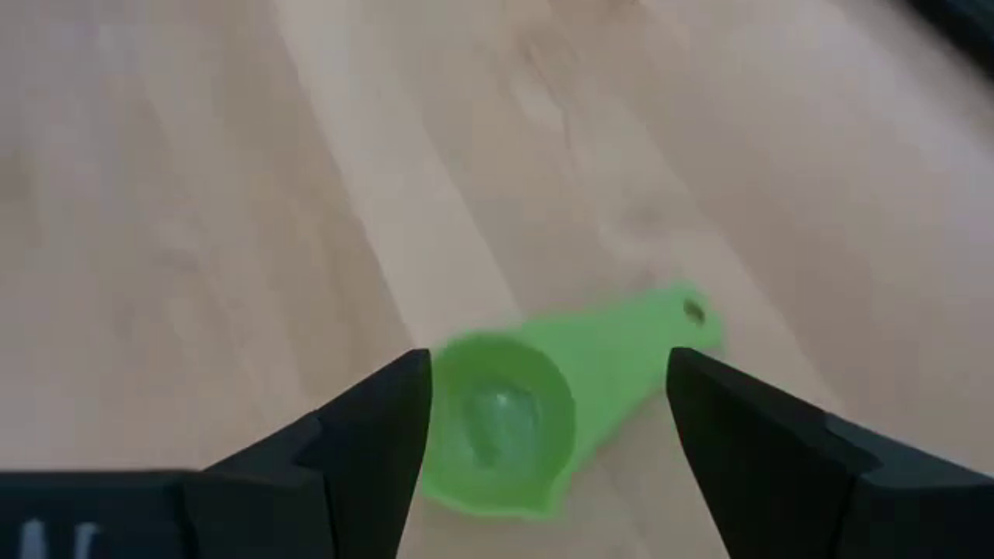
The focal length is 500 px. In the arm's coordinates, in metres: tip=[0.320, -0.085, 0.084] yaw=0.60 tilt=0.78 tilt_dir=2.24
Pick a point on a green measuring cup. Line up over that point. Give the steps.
Green measuring cup: at (499, 475)
Going straight down, the gripper lands at: (545, 408)
Offset right in the picture: about -0.014 m
Offset up in the picture: about -0.019 m
Picture right, in the arm's axes = (cos(yaw), sin(yaw)) = (cos(0.60), sin(0.60)) = (0.825, 0.565)
Picture up, in the arm's axes = (-sin(yaw), cos(yaw)) = (-0.565, 0.825)
Move = offset right * picture right + offset up * picture up = -0.014 * (0.825, 0.565) + (-0.019) * (-0.565, 0.825) = (-0.001, -0.024) m
Goal = tip + move = (0.320, -0.085) + (-0.001, -0.024) = (0.319, -0.109) m
Length of the move = sqrt((-0.001)^2 + (-0.024)^2) = 0.024 m
Already lined up (within 0.02 m)? 0.024 >= 0.02, so no
